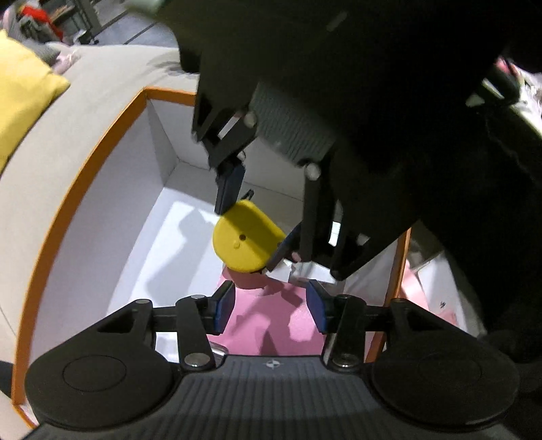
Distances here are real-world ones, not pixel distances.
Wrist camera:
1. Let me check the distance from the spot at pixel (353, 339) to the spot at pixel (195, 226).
17.0 centimeters.
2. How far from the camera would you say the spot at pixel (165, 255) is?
20.1 centimeters.
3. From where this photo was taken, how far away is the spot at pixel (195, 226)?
20.9 centimeters.
